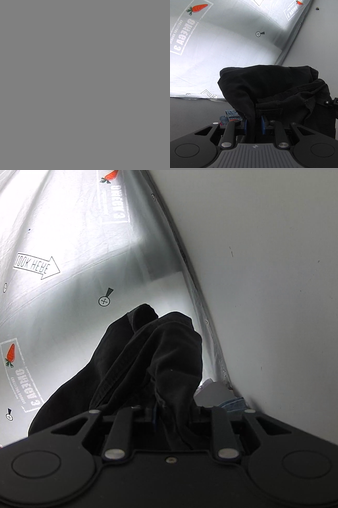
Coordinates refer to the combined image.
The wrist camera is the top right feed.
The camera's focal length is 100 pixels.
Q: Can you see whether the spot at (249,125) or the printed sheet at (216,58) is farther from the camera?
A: the printed sheet at (216,58)
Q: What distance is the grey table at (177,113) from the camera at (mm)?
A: 310 millimeters
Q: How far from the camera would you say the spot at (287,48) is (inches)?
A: 22.7 inches
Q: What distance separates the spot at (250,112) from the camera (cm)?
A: 12.4 centimeters
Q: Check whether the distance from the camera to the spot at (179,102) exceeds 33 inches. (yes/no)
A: no
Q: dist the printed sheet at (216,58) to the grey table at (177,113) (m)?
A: 0.302 meters
